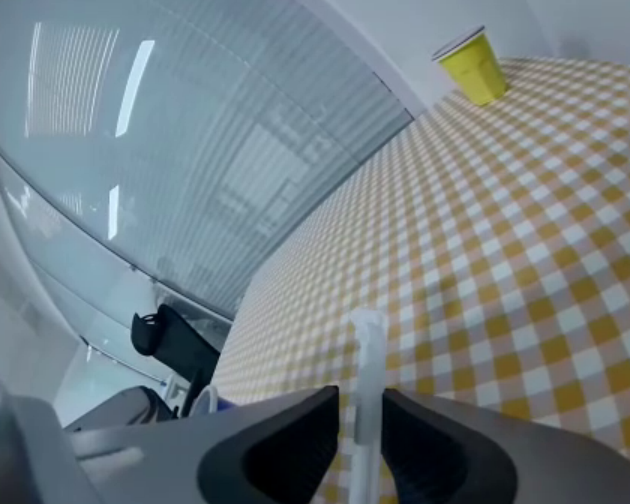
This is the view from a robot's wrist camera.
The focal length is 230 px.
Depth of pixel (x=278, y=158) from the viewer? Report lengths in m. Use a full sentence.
The camera sees pixel (x=278, y=158) at a depth of 0.510 m.
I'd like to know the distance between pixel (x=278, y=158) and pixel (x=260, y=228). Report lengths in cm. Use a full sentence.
The direct distance between pixel (x=278, y=158) and pixel (x=260, y=228) works out to 21.7 cm.
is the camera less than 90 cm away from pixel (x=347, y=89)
yes
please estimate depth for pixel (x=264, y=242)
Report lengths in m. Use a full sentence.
The estimated depth of pixel (x=264, y=242) from the camera is 0.687 m.
